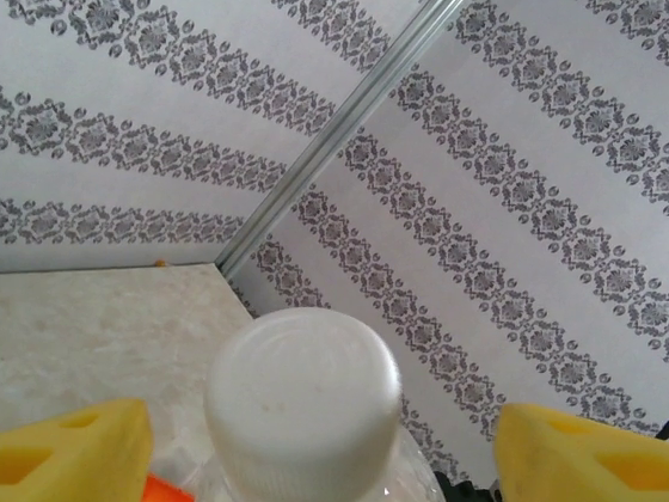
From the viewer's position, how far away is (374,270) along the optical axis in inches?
32.18

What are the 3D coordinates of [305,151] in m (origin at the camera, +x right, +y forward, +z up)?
(-0.052, 0.840, 0.178)

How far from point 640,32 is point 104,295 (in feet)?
2.668

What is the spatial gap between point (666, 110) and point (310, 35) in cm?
48.0

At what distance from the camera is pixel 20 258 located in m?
0.580

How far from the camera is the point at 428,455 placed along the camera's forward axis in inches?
30.79

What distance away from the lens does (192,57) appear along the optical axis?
20.80 inches

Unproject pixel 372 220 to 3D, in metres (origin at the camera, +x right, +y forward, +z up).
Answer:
(0.065, 0.817, 0.053)

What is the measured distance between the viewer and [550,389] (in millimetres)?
697

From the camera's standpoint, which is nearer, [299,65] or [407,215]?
[299,65]

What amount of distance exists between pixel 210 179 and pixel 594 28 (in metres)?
0.592

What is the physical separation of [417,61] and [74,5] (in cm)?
52.8

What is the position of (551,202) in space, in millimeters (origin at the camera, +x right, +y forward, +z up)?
(315, 691, 70)

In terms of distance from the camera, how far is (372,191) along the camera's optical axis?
81.5 centimetres

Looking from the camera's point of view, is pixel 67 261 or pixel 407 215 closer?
pixel 67 261

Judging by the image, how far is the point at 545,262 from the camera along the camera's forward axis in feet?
2.283

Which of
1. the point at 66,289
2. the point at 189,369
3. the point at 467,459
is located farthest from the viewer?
the point at 467,459

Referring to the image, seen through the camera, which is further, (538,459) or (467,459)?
(467,459)

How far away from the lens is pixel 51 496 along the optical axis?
60mm

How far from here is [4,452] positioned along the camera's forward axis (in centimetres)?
6.9

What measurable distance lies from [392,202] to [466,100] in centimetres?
19.7

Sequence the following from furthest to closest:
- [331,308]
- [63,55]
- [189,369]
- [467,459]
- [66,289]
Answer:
[331,308] > [467,459] > [189,369] > [66,289] > [63,55]

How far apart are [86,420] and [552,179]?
2.360ft
